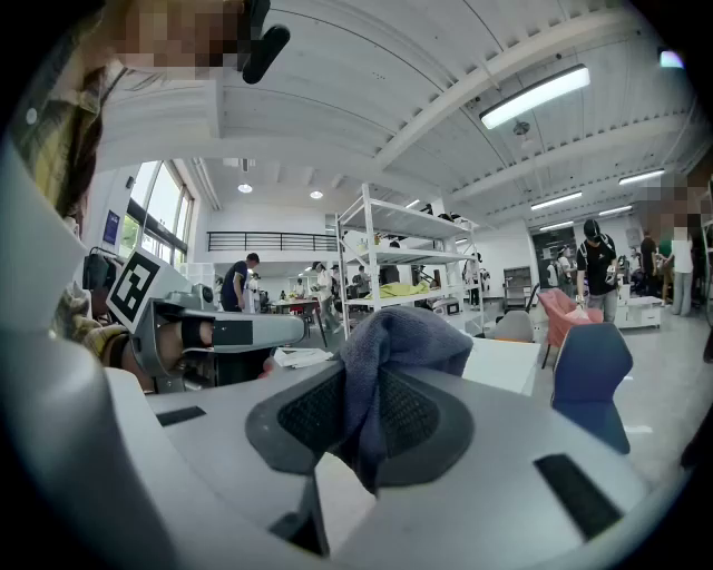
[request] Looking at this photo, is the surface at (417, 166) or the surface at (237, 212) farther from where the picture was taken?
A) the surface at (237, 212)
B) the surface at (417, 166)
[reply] A)
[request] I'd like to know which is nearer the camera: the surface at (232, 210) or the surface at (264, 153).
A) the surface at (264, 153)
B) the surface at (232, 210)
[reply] A)
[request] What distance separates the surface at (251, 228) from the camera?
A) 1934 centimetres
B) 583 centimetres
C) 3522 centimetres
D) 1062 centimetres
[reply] B)
